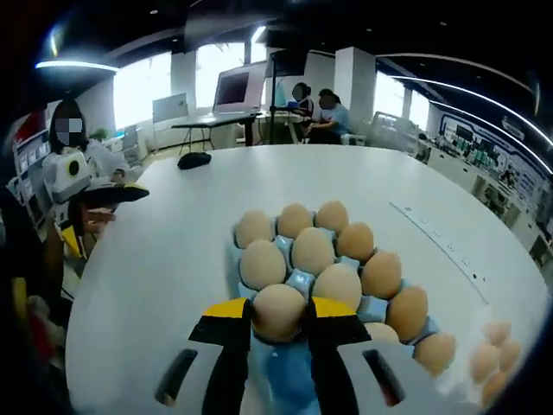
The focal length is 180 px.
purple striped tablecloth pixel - Not visible.
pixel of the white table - [164, 252]
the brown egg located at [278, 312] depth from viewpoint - 3.7 inches.
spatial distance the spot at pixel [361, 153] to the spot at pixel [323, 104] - 65.9 inches.
